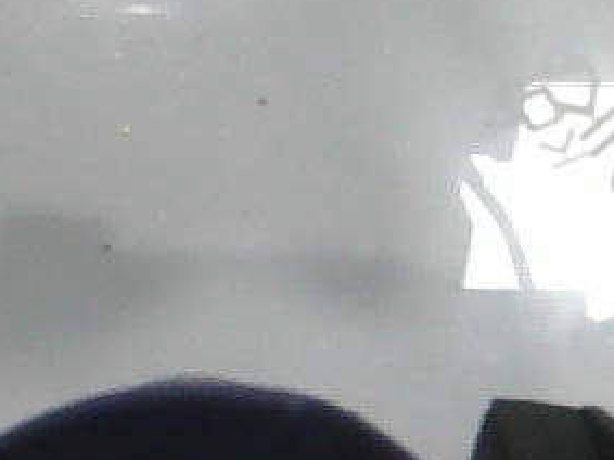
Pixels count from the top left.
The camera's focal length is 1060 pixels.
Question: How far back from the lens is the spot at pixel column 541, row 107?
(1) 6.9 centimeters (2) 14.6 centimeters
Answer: (2)

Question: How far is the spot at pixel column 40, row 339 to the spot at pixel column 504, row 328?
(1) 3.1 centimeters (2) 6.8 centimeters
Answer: (2)

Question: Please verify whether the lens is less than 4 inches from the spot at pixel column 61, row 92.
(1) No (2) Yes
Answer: (1)

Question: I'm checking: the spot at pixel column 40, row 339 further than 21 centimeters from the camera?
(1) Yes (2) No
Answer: (2)

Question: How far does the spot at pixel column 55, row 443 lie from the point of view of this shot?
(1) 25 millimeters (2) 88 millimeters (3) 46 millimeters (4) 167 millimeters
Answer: (2)

